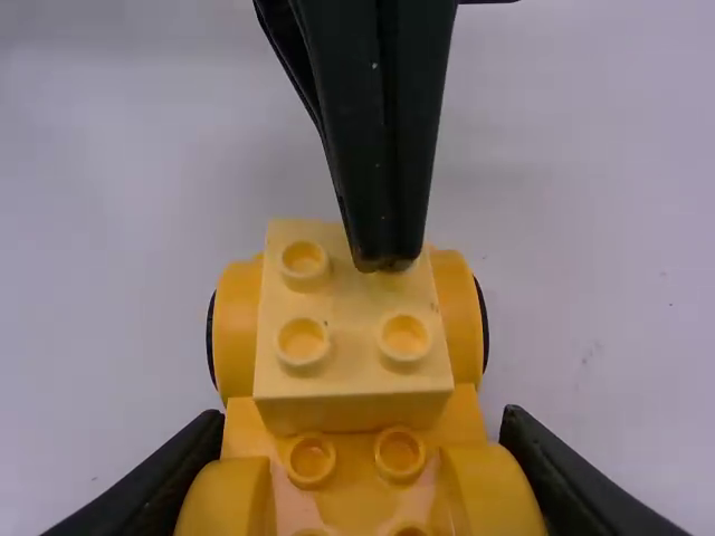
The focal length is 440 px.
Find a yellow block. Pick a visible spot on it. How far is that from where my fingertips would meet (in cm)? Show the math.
Where the fingertips would meet: pixel (362, 433), depth ≈ 9.5 cm
Yellow block: pixel (353, 357), depth ≈ 7.5 cm
Ahead = object depth − fingertip depth = 7.5 − 9.5 = -2.0 cm
Right of the fingertips ≈ -0.2 cm
Down from the fingertips ≈ -2.0 cm
Straight-line distance = √(ahead² + right² + down²) = √((-2.0)² + (-0.2)² + (-2.0)²) = 2.8 cm
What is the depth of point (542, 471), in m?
0.072
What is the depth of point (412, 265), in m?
0.083
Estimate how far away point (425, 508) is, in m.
0.075
